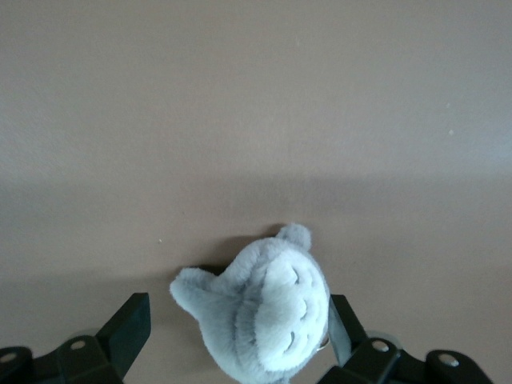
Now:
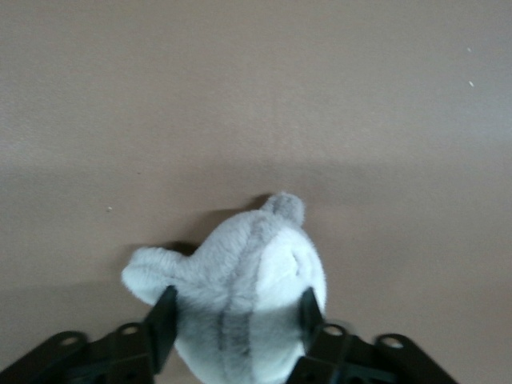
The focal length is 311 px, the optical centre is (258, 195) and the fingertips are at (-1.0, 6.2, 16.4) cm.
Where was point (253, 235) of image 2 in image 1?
[261, 255]
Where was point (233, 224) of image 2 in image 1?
[248, 248]
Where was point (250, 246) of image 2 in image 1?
[259, 262]
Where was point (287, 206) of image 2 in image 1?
[294, 233]
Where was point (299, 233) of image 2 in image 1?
[302, 253]
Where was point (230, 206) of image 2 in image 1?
[249, 233]
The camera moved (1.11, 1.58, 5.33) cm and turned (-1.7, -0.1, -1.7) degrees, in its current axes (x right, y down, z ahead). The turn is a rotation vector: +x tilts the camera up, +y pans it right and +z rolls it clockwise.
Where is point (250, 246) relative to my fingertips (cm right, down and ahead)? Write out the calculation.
Match in image 1: (259, 262)
Lens distortion: small
With the camera's turn undone = (259, 262) rotated by (1.7, 0.1, 1.7) degrees = (258, 252)
Disparity in x = 258 - 250 = 8 px, too small to triangulate
Depth by eye ~ 14.7 cm
Right of the camera = (x - centre x) * depth / focal length = (250 - 258) * 14.7 / 311 = -0.4 cm
Down from the camera = (y - centre y) * depth / focal length = (246 - 195) * 14.7 / 311 = 2.4 cm
Offset = (right, down, depth) - fingertips = (-0.4, 2.4, 14.7) - (-1.0, 6.2, 16.4) = (0.6, -3.8, -1.7) cm
Between the fingers? no
